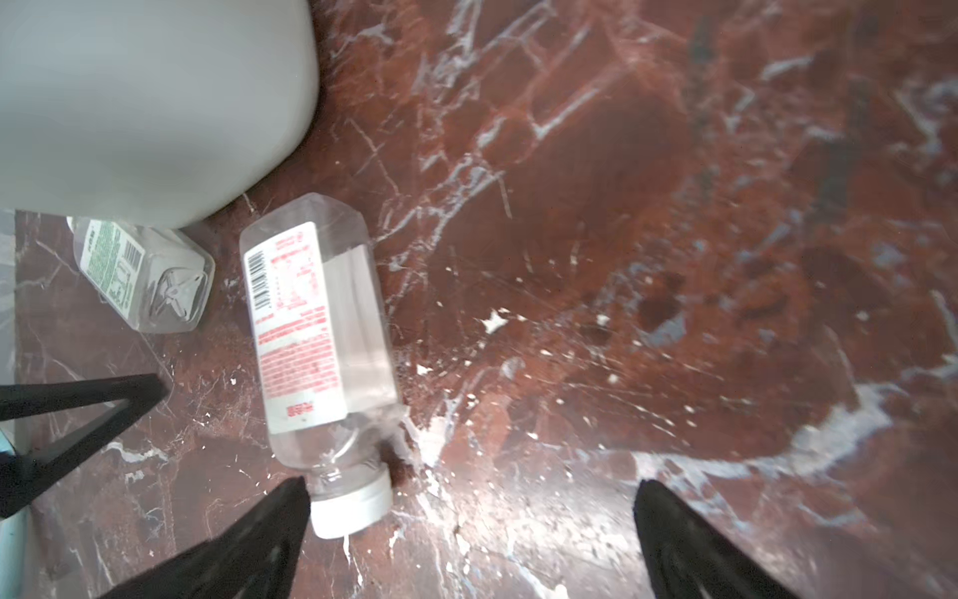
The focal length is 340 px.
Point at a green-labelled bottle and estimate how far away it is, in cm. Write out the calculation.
Pixel: (139, 275)
Edge pixels: (129, 326), (143, 227)
Span in pixels = √((143 - 129)² + (326 - 227)²) = 100 px
Physical span ≈ 6.8 cm
Depth = focal length × physical span / span in pixels = 340 × 6.8 / 100 = 23.1 cm
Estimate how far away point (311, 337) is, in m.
0.162
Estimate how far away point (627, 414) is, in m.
0.146
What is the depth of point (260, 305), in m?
0.178
